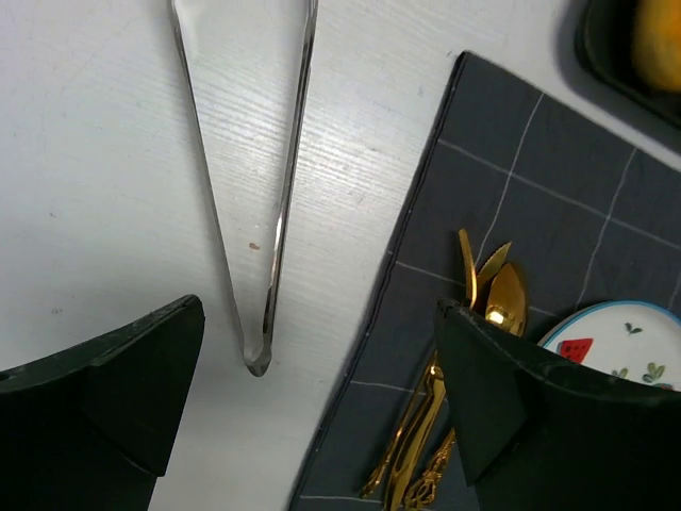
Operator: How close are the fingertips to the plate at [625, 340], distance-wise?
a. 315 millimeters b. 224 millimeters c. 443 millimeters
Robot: a
